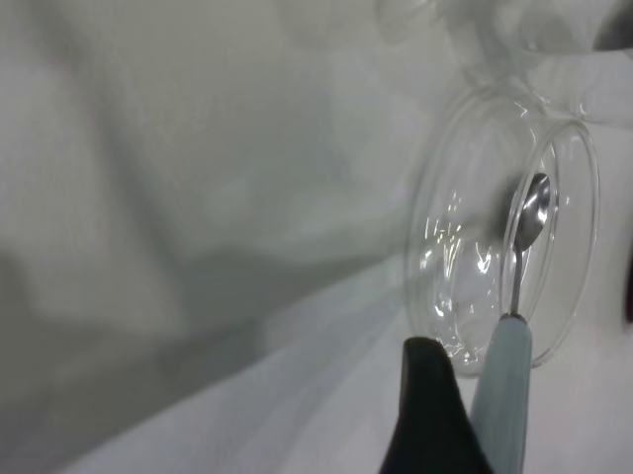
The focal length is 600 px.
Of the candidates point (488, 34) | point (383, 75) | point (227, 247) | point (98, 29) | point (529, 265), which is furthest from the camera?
point (529, 265)

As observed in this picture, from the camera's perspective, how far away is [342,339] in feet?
0.52

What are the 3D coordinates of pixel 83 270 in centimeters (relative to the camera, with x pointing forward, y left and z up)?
(9.9, 3.9, -0.4)

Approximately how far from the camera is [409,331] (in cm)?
18.4

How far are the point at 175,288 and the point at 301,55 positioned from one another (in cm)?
5.5

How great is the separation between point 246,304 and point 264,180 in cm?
2.7

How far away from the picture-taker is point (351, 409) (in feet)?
0.55

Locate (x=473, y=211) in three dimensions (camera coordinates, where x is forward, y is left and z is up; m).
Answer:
(0.199, -0.049, 0.011)

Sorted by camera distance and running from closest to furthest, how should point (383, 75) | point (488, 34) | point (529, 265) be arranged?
point (383, 75) < point (488, 34) < point (529, 265)

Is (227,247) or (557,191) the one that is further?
(557,191)

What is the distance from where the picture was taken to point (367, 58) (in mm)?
145

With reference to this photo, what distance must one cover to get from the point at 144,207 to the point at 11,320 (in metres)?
0.03

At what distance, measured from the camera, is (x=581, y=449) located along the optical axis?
0.37 metres

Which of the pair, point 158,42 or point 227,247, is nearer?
point 158,42

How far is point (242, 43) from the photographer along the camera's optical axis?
0.12m

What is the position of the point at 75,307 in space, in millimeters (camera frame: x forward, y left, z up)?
(99, 40, -10)

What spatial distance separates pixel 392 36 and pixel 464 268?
0.08 m

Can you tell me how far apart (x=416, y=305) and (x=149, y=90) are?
0.360 ft

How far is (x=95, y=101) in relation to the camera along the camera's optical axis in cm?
9.5

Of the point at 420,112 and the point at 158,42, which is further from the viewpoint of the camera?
the point at 420,112

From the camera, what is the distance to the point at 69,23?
3.53 inches

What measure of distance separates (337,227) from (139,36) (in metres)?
0.07

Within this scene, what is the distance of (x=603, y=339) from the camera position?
0.36 meters
